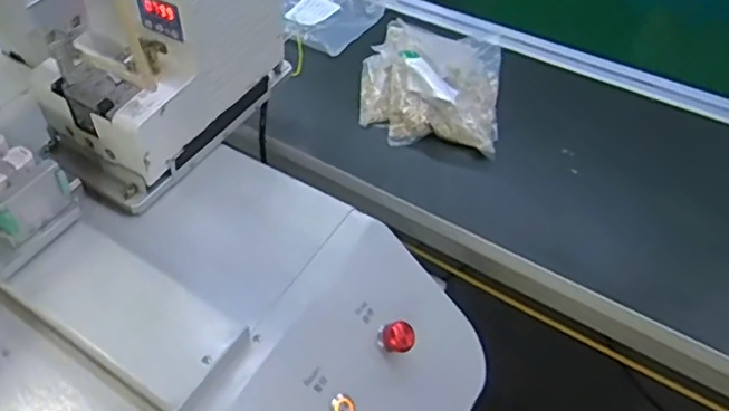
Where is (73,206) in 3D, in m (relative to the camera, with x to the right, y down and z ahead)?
(-0.234, 0.001, 0.478)

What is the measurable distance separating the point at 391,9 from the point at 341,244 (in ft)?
1.58

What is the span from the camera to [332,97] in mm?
746

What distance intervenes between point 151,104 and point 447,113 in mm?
332

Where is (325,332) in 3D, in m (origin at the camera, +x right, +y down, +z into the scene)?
(-0.032, 0.096, 0.487)

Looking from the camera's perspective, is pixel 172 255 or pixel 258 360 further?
pixel 172 255

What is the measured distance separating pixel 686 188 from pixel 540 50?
9.65 inches

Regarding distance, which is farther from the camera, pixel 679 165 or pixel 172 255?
pixel 679 165

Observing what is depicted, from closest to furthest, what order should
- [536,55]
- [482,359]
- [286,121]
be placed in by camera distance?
[482,359], [286,121], [536,55]

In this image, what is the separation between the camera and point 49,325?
439mm

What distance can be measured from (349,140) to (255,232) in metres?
0.22

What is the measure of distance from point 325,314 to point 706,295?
2.096 feet

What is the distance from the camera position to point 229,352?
0.44 metres

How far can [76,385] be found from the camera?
16.34 inches

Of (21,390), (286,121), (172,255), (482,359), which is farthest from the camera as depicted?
(286,121)

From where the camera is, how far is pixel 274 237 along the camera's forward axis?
1.684 ft

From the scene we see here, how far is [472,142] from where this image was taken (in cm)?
70.2

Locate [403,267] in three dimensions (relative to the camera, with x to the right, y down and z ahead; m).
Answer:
(0.030, 0.051, 0.545)

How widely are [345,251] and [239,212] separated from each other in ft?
0.31

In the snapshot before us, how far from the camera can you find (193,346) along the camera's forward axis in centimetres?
42.6

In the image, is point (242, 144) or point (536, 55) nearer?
point (242, 144)

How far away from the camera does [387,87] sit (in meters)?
0.73

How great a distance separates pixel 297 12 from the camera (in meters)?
0.87
